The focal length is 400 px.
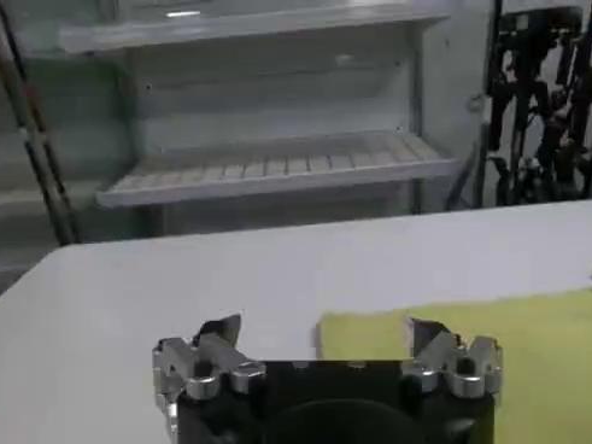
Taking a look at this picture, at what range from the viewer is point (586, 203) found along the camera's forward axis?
0.553 m

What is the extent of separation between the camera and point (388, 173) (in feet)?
3.227

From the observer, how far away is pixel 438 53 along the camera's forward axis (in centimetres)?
106.0

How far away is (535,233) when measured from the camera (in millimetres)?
486

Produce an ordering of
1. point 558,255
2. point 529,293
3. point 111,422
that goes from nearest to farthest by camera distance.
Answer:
1. point 111,422
2. point 529,293
3. point 558,255

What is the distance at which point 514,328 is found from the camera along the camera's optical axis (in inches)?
13.17

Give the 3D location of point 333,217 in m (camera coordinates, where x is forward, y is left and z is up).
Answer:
(1.388, -0.130, 0.014)

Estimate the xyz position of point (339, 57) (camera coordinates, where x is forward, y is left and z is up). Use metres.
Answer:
(1.235, -0.135, 0.509)

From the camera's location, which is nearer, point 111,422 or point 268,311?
point 111,422

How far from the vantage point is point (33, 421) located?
289 mm

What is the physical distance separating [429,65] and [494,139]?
31.6 cm

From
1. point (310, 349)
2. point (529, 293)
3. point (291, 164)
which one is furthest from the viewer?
point (291, 164)

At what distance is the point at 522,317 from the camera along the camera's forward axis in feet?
1.136

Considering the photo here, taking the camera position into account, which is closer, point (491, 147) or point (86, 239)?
point (86, 239)

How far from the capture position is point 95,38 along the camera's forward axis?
881mm

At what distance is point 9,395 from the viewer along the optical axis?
12.41 inches

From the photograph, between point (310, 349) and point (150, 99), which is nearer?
point (310, 349)

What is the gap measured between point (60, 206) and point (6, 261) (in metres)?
0.677

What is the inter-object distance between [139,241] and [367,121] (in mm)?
946

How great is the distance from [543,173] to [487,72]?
389 millimetres

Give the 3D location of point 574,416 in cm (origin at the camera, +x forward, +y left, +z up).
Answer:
(25.1, -17.9, -12.5)

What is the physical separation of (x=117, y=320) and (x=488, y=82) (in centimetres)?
81.8

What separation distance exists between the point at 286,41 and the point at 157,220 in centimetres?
71.9
